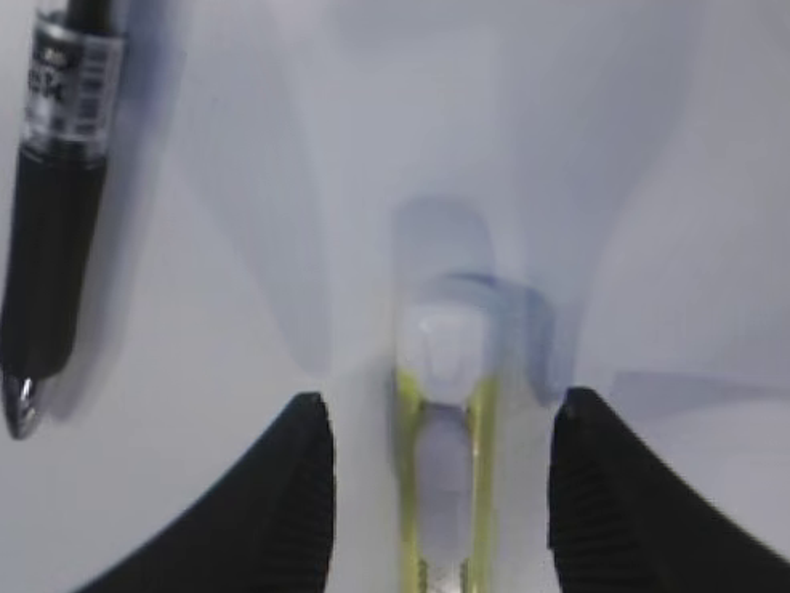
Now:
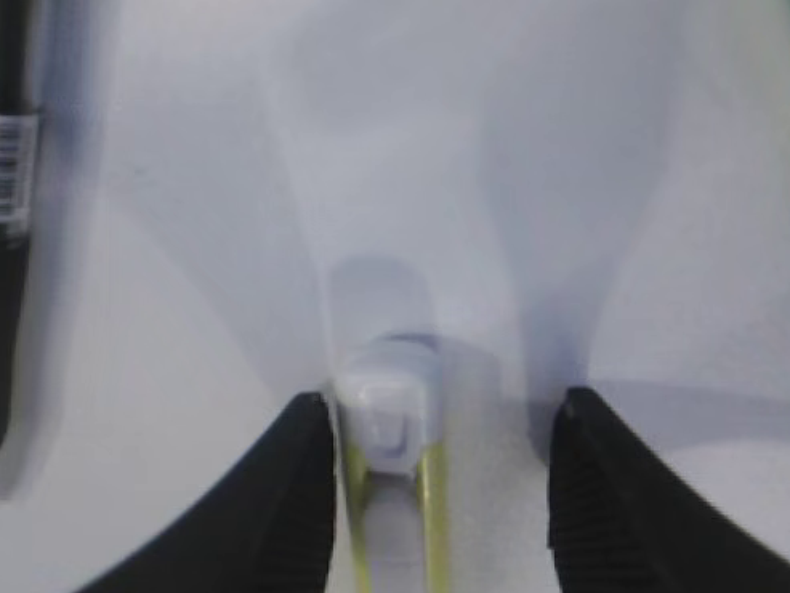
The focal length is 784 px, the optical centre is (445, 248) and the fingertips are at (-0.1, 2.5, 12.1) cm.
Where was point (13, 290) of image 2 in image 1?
[88, 211]
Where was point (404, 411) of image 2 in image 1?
[461, 343]
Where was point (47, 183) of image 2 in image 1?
[126, 112]
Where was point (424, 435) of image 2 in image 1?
[479, 368]
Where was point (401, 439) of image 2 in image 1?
[456, 370]
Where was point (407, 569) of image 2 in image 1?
[454, 502]
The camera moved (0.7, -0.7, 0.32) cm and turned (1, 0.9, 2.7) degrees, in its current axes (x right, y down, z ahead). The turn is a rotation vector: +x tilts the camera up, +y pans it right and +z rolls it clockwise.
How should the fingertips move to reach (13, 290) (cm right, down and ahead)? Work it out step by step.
In image 1: (88, 211)
Lens distortion: small
Without the rotation = (88, 211) rotated by (-1, -0.9, -2.7) degrees = (72, 242)
Parallax in x = 72 - 13 = 59 px
Pixels from centre = 72 - 445 = -373 px
Depth = (focal length * move right - pixels from centre * move ahead) / parallax = (784 * 0.7 - (-373) * 0.32) / 59 = (548.8 - (-119.36)) / 59 = 668.16 / 59 = 11.3 cm
Right of the camera = (x - centre x) * depth / focal length = (13 - 445) * 11.3 / 784 = -6.2 cm
Down from the camera = (y - centre y) * depth / focal length = (290 - 248) * 11.3 / 784 = 0.6 cm
From the fingertips = (right, down, depth) - fingertips = (-6.2, 0.6, 11.3) - (-0.1, 2.5, 12.1) = (-6.1, -1.9, -0.8) cm
Between the fingers? no
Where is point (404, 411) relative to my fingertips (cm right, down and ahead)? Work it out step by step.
In image 1: (461, 343)
Lens distortion: small
Without the rotation = (461, 343) rotated by (-1, -0.9, -2.7) degrees = (453, 356)
Parallax in y = 356 - 411 = -55 px
Pixels from centre = 356 - 248 = 108 px
Depth = (focal length * move down - pixels from centre * move ahead) / parallax = (784 * (-0.7) - 108 * 0.32) / (-55) = (-548.8 - 34.56) / (-55) = -583.36 / (-55) = 10.6 cm
Right of the camera = (x - centre x) * depth / focal length = (404 - 445) * 10.6 / 784 = -0.6 cm
Down from the camera = (y - centre y) * depth / focal length = (411 - 248) * 10.6 / 784 = 2.2 cm
From the fingertips = (right, down, depth) - fingertips = (-0.6, 2.2, 10.6) - (-0.1, 2.5, 12.1) = (-0.5, -0.3, -1.5) cm
Between the fingers? yes
